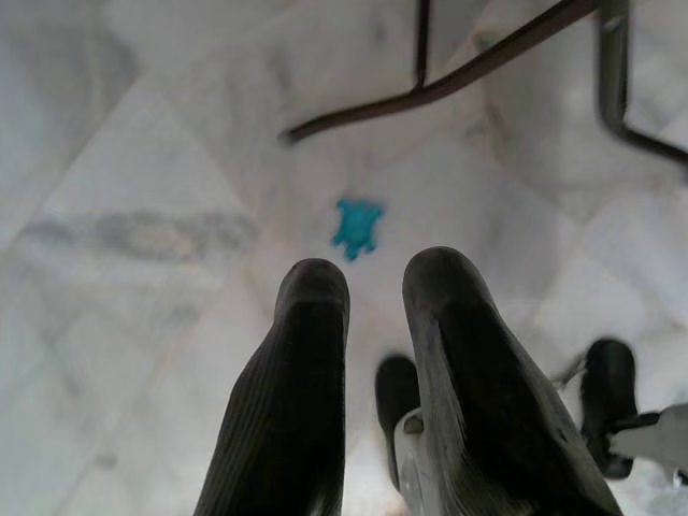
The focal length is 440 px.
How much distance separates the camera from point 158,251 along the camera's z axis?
666 millimetres

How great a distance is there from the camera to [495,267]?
65.3cm

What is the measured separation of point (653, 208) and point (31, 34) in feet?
3.554

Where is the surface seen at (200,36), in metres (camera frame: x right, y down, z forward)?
(-0.239, -0.361, 0.714)

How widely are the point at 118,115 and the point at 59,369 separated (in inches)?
15.95

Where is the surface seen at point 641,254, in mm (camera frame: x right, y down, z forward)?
(434, -4, 642)

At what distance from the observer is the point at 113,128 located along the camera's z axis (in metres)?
0.701

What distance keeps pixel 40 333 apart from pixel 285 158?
0.457 meters

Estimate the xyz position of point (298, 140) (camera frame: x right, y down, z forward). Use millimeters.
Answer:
(-74, -177, 665)

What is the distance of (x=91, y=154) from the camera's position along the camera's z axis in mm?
697

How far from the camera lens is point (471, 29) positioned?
26.44 inches

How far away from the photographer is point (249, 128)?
26.71 inches

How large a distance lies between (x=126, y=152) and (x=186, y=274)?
0.729ft

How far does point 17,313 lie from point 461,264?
2.568 ft

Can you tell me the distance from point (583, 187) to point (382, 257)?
313 millimetres

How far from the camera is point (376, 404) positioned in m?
0.629

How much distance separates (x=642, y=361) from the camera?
640 millimetres

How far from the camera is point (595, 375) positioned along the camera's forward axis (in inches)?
24.72
